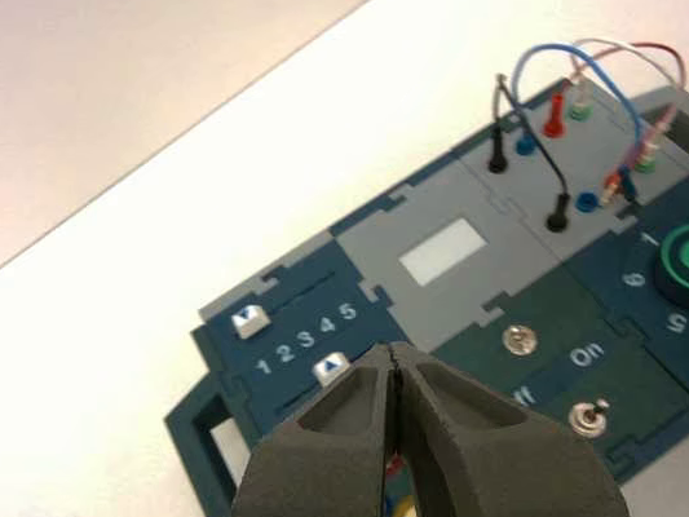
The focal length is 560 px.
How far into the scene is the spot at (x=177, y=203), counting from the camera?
Approximately 52 centimeters
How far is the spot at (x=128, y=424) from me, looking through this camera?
Approximately 43 centimeters
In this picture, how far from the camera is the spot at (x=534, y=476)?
Approximately 7 centimeters
